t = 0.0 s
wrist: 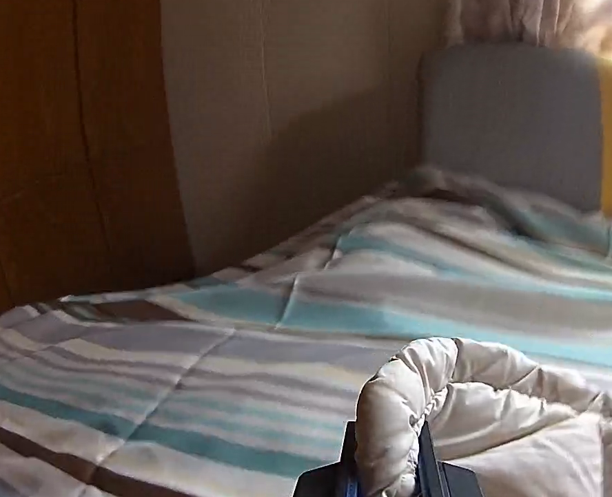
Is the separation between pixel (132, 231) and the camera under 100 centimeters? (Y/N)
N
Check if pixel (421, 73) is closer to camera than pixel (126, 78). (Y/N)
Y
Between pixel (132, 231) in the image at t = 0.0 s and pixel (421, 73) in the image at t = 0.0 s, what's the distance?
About 105 centimeters
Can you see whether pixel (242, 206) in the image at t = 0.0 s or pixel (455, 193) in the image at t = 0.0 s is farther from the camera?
Pixel (242, 206) in the image at t = 0.0 s
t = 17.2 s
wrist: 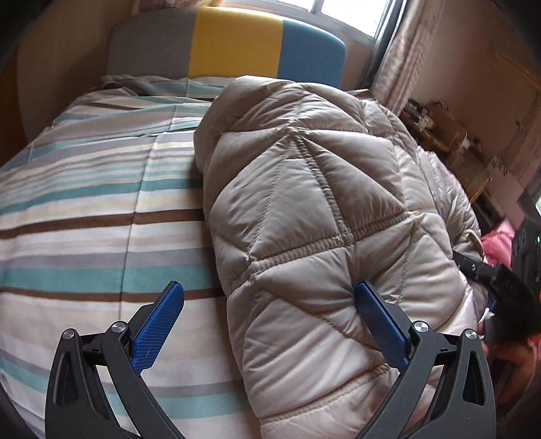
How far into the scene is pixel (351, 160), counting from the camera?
About 12 centimeters
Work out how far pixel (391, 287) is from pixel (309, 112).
About 12 centimeters
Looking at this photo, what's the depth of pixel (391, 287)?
About 10 centimeters
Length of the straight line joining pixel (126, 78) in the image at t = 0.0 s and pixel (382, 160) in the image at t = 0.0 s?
About 91 centimeters
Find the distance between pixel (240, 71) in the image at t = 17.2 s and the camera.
About 67 centimeters
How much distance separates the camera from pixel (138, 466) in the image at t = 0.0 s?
About 25 centimeters
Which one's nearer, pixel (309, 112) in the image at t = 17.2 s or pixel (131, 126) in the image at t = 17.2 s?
Pixel (309, 112) in the image at t = 17.2 s
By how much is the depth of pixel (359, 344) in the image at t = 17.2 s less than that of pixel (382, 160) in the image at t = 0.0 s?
112 centimeters
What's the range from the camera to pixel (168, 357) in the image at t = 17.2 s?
About 11 centimeters
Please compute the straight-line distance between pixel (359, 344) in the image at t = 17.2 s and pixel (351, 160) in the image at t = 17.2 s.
About 10 centimeters
